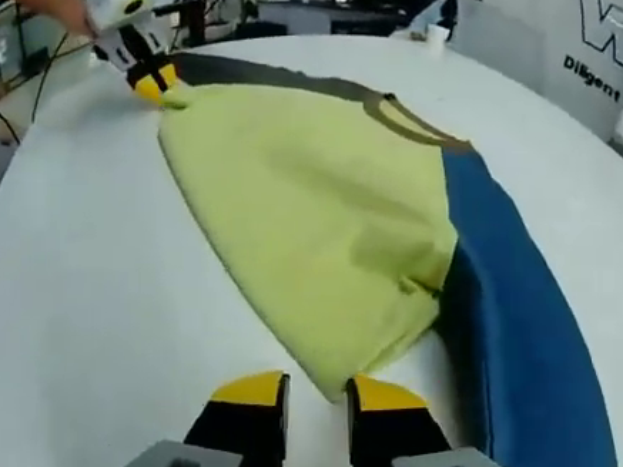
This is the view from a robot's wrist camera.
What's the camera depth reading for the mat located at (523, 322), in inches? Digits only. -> 5.5
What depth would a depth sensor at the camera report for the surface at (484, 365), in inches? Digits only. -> 4.0
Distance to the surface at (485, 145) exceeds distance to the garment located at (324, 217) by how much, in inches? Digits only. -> 4.3
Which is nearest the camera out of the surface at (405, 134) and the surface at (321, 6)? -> surface at (405, 134)
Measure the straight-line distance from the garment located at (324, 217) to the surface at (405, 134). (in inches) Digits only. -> 6.0
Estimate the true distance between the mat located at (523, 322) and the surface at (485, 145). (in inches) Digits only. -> 9.0
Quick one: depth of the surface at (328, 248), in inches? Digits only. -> 6.6
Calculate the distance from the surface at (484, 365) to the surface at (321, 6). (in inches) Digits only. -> 94.4
